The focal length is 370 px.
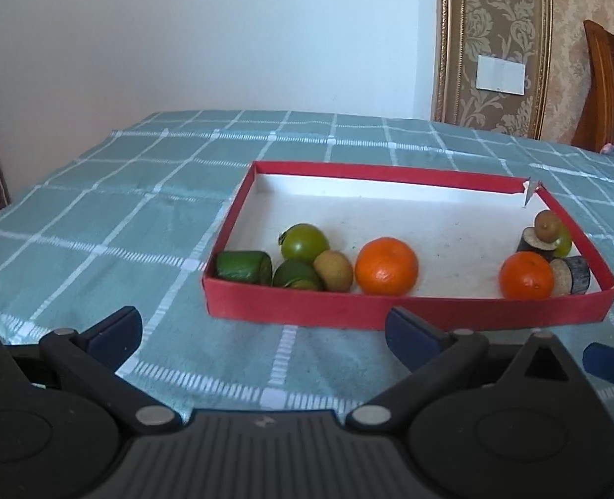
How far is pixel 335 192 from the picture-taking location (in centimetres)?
37.6

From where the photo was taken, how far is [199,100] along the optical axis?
0.831 metres

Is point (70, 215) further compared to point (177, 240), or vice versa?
point (70, 215)

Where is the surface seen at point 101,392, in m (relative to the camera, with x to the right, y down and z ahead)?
(-0.042, 0.031, 0.065)

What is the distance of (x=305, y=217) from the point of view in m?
0.342

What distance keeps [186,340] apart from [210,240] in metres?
0.115

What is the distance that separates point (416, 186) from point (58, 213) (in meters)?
0.389

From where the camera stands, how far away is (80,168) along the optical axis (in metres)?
0.444

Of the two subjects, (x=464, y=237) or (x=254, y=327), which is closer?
(x=254, y=327)

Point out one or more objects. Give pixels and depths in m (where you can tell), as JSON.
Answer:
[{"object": "green tomato", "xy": [304, 241], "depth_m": 0.260}, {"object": "brown fruit", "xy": [546, 224], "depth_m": 0.253}, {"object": "red tray", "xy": [412, 313]}, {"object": "kiwi", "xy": [333, 271], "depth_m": 0.241}, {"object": "orange", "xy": [385, 266], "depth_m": 0.235}]

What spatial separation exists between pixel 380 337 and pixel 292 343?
0.055 meters

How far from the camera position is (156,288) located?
257 millimetres

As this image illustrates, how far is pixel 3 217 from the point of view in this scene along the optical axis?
0.329 m

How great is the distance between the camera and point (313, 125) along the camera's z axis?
1.984 feet

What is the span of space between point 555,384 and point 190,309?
224mm

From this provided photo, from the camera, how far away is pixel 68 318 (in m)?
0.220

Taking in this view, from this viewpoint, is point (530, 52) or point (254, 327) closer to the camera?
point (254, 327)

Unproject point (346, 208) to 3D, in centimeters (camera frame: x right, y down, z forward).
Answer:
(3.8, -3.9, 35.6)
